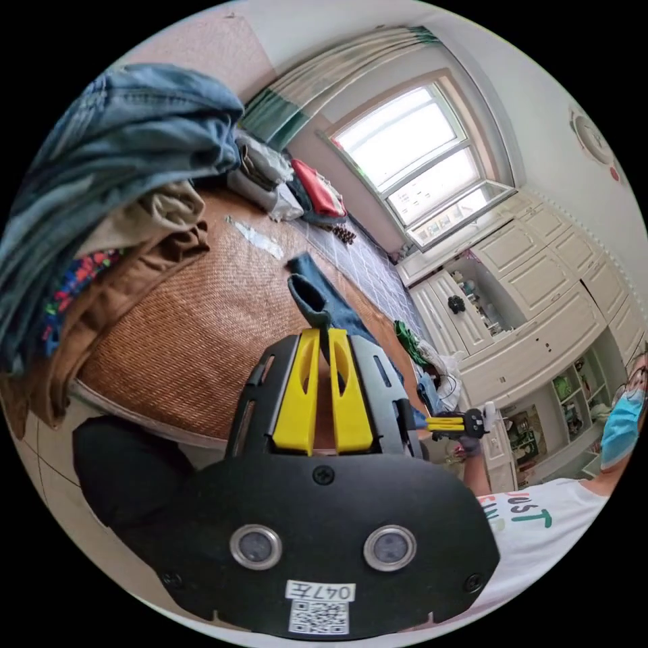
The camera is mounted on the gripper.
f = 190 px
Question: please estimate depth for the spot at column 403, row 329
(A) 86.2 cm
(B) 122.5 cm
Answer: (B)

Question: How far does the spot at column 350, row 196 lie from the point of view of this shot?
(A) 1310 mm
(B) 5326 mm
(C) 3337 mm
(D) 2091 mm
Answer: (D)

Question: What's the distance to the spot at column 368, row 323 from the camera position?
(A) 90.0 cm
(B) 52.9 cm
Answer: (A)

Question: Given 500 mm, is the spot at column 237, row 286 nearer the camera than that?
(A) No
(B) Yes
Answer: (B)

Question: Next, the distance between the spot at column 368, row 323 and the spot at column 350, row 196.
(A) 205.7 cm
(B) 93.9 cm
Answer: (A)

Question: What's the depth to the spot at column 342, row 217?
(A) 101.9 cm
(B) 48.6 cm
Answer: (A)

